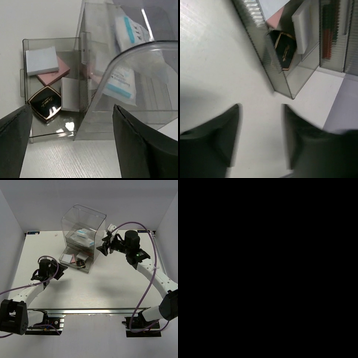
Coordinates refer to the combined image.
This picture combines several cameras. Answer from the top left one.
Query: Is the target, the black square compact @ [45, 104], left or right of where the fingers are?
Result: left
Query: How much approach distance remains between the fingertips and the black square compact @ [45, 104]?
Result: 0.168 meters
